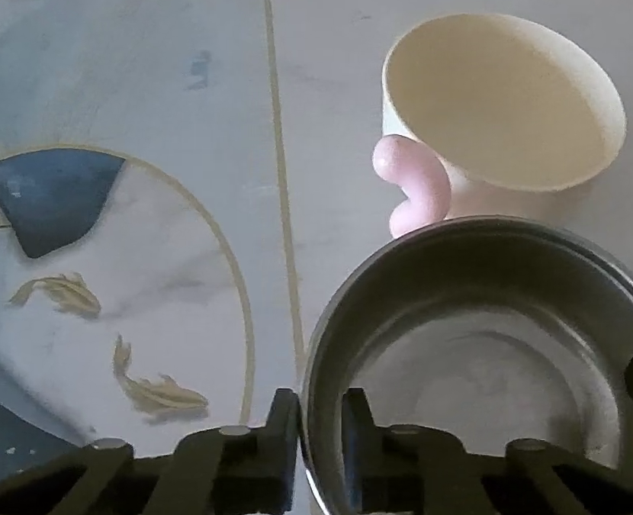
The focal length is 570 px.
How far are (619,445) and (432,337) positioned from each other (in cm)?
7.9

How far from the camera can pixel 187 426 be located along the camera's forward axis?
0.224 metres

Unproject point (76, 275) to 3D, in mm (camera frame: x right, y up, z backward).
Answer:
(-116, -8, -260)

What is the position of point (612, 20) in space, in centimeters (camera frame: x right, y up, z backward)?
(21.8, 17.6, -35.4)

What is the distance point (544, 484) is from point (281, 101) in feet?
0.885

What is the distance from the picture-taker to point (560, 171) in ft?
0.863

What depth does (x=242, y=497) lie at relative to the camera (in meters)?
0.094

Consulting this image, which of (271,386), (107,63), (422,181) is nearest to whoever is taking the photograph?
(422,181)

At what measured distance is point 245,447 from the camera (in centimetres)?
10.2

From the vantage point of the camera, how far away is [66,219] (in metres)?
0.276

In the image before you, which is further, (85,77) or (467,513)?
(85,77)

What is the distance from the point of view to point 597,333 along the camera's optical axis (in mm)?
182

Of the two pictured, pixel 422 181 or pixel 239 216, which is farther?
pixel 239 216

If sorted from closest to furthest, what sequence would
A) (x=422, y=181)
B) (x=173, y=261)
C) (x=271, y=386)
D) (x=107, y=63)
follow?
(x=422, y=181) → (x=271, y=386) → (x=173, y=261) → (x=107, y=63)

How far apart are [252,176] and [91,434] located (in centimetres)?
14.7

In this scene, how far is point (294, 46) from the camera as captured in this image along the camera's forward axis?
33.4 centimetres

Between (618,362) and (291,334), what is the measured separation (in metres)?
0.134

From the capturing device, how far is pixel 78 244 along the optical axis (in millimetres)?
268

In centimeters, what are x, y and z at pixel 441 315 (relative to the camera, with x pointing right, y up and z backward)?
(4.3, -2.0, -19.4)

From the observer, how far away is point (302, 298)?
0.252 m

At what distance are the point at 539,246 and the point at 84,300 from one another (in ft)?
0.652

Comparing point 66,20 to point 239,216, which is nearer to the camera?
point 239,216

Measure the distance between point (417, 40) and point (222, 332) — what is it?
0.162m
